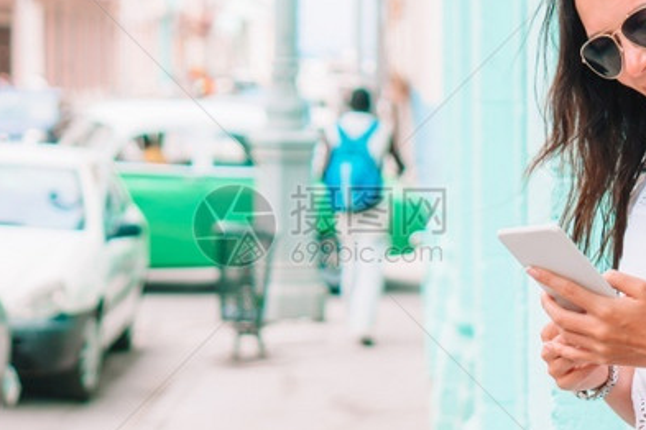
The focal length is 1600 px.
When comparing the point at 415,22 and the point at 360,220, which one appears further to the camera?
the point at 415,22

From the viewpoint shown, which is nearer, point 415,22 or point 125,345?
point 125,345

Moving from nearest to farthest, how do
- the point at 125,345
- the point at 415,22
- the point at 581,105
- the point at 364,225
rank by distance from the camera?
1. the point at 581,105
2. the point at 364,225
3. the point at 125,345
4. the point at 415,22

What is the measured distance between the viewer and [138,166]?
1415 cm

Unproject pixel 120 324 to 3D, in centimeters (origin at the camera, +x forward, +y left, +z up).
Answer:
(1043, 132, -71)

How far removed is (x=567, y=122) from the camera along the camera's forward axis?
2181mm

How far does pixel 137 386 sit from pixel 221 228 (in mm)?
2440

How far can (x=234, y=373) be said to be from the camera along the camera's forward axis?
10.3 metres

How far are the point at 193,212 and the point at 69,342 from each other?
535 centimetres

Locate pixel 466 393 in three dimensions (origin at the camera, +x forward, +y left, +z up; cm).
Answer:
(735, -66, -82)

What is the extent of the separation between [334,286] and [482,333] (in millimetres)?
7751

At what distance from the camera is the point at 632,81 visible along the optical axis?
1.99 m

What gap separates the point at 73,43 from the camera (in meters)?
72.2

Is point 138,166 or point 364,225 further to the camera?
point 138,166

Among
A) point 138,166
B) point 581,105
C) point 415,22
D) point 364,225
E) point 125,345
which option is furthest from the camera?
point 415,22

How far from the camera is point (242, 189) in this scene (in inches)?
506

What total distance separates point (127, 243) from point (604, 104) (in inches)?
330

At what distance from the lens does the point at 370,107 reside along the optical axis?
11014 millimetres

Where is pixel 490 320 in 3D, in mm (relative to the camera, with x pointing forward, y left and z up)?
(5307, -556, -352)

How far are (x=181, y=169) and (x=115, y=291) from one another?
13.9 feet

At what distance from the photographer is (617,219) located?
220 centimetres

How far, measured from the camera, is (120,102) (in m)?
15.0

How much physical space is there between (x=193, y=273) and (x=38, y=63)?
2021 inches
